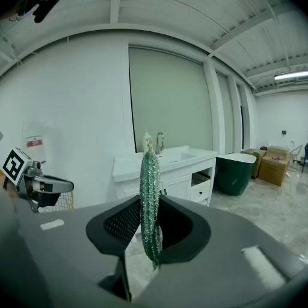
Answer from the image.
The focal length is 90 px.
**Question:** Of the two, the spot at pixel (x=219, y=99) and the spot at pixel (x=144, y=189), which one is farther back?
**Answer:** The spot at pixel (x=219, y=99) is farther.

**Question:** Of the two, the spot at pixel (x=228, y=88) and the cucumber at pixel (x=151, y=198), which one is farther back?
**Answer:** The spot at pixel (x=228, y=88) is farther.

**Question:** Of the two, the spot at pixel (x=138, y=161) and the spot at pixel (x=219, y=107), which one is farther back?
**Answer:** The spot at pixel (x=219, y=107) is farther.

